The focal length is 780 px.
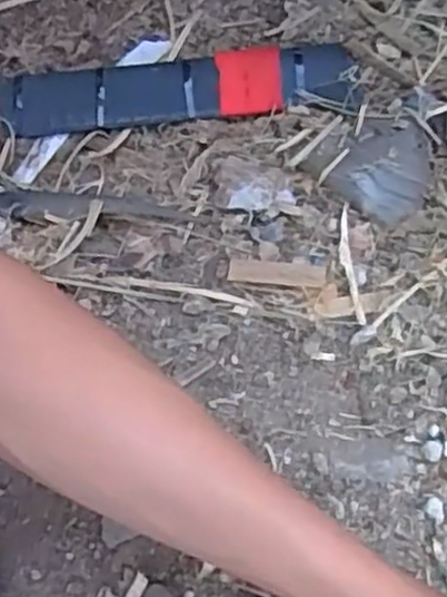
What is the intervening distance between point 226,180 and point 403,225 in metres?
0.134

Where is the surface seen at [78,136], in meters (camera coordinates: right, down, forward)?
(-0.120, -0.135, 0.640)

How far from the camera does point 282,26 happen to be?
696 millimetres

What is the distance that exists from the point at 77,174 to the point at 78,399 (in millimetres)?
317

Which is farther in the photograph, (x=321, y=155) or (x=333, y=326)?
(x=321, y=155)

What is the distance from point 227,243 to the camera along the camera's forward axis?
569 mm

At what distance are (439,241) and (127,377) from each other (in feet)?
0.960

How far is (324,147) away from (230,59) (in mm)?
113

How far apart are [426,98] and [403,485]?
30.0 centimetres

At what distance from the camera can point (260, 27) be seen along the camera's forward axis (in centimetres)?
70.9

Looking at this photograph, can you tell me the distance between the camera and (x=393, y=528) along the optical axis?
46.1 cm

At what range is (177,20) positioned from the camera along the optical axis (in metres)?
0.719

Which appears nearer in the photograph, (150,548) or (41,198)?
(150,548)

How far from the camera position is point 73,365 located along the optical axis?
0.346 meters

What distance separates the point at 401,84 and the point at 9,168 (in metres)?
0.334

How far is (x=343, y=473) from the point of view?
47.6 cm

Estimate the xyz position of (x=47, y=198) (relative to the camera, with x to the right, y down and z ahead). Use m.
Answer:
(-0.135, -0.077, 0.594)

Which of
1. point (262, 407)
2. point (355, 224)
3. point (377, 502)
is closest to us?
point (377, 502)

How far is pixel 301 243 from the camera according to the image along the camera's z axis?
1.829 feet

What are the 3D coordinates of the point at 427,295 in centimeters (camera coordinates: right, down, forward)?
(14.1, -0.2, 53.5)

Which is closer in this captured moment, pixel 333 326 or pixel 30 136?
pixel 333 326

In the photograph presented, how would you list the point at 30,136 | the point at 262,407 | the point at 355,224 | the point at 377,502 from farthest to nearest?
the point at 30,136 → the point at 355,224 → the point at 262,407 → the point at 377,502

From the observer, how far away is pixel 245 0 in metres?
0.726
